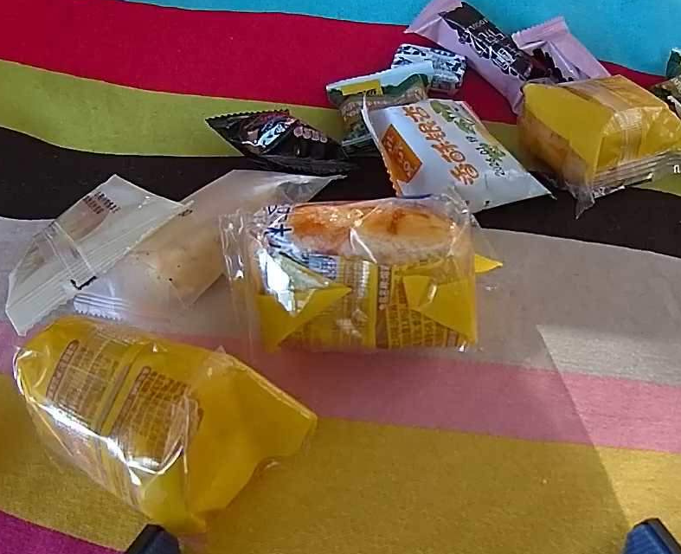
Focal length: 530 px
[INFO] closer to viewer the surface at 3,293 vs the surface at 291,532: the surface at 291,532
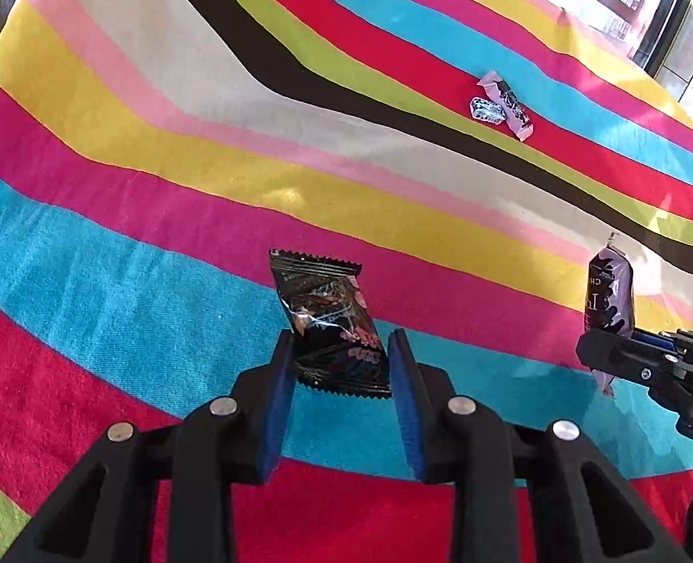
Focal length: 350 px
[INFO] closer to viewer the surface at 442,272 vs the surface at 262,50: the surface at 442,272
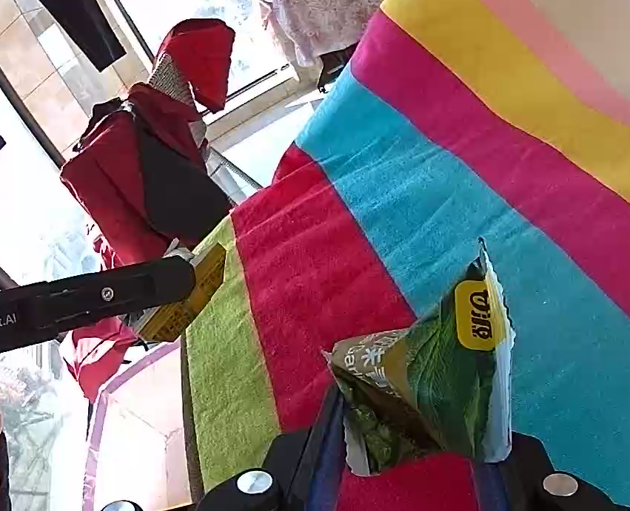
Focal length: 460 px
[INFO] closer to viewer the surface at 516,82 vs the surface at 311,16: the surface at 516,82
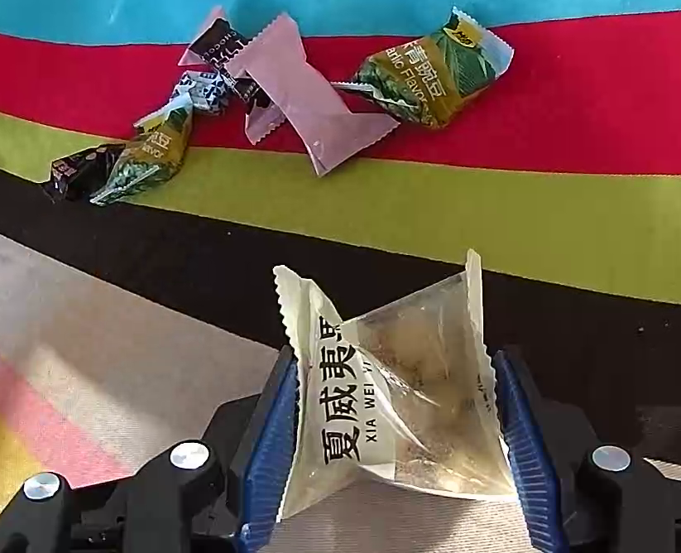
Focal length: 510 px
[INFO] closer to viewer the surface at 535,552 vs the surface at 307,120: the surface at 535,552
